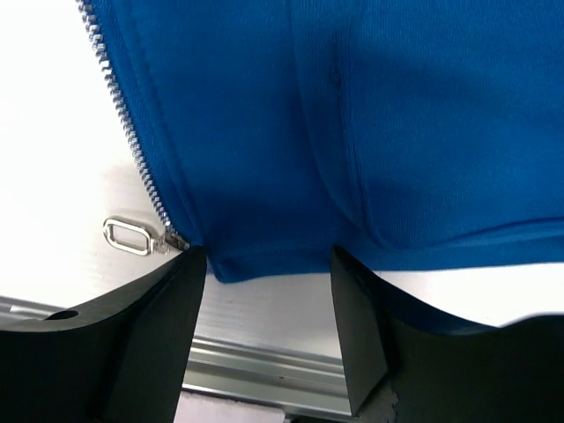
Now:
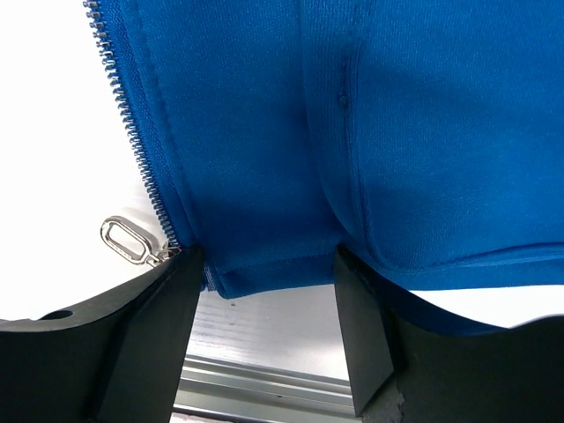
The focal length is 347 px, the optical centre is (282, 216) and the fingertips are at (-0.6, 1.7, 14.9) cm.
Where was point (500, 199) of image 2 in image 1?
[500, 175]
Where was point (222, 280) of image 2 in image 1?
[220, 267]
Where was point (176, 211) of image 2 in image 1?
[171, 198]
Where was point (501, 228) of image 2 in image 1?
[502, 202]
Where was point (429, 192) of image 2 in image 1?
[427, 172]
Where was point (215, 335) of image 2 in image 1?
[218, 316]
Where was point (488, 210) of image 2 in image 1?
[488, 186]
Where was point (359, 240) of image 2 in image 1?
[358, 223]
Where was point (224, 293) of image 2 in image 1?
[222, 278]
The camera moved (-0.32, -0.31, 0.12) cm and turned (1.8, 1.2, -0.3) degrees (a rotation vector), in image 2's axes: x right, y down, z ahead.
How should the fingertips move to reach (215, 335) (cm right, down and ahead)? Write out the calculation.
Same point in image 1: (218, 316)
Lens distortion: small
With the camera's turn undone = (218, 316) rotated by (-1.8, -1.2, 0.3) degrees = (209, 328)
Shift in y = 328 - 335 = -7 px, too small to triangulate
Depth by eye ≈ 17.8 cm
Right of the camera = (x - centre x) * depth / focal length = (215 - 282) * 17.8 / 347 = -3.4 cm
Down from the camera = (y - centre y) * depth / focal length = (335 - 216) * 17.8 / 347 = 6.1 cm
From the fingertips = (right, down, depth) - fingertips = (-3.4, 6.1, 17.8) - (-0.6, 1.7, 14.9) = (-2.8, 4.4, 2.9) cm
Between the fingers? no
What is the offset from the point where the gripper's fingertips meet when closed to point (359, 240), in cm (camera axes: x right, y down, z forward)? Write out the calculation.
Same point in image 1: (358, 223)
Lens distortion: small
With the camera's turn undone = (358, 223) rotated by (-1.8, -1.2, 0.3) degrees = (350, 234)
Shift in x = 350 - 359 = -9 px, too small to triangulate
Depth by eye ≈ 14.3 cm
Right of the camera = (x - centre x) * depth / focal length = (359 - 282) * 14.3 / 347 = 3.2 cm
Down from the camera = (y - centre y) * depth / focal length = (240 - 216) * 14.3 / 347 = 1.0 cm
From the fingertips = (right, down, depth) - fingertips = (3.2, 1.0, 14.3) - (-0.6, 1.7, 14.9) = (3.8, -0.7, -0.6) cm
Between the fingers? maybe
